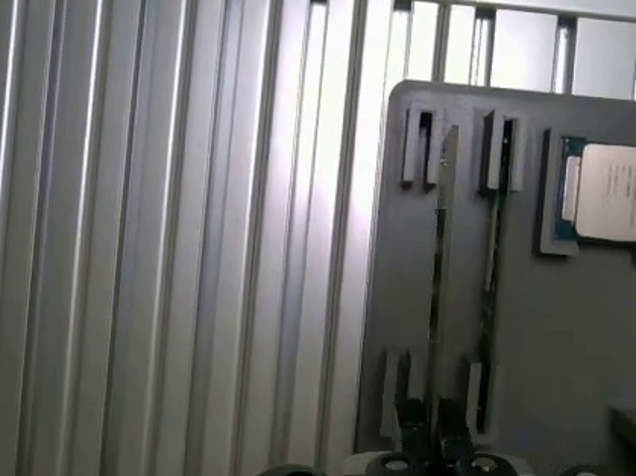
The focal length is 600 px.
(1) Pixel (176, 403) closer than 100 millimeters to the lens? Reply YES or NO.
Solution: NO.
(2) pixel (439, 134) vs pixel (281, 431), which is further away
Solution: Pixel (281, 431).
(3) How far is pixel (633, 138) from me, looking through this camera (millimeters)?
Solution: Approximately 263 millimeters.
(4) If you measured straight from pixel (176, 403) to pixel (281, 431) with a ruler, what would you get (millimeters)?
Solution: Approximately 51 millimeters.
(5) Depth estimate for pixel (515, 93), please. In millimeters, please.
Solution: Approximately 270 millimeters.
(6) I'd like the distance from the camera to pixel (512, 84). In millimeters, please.
Solution: Approximately 275 millimeters.
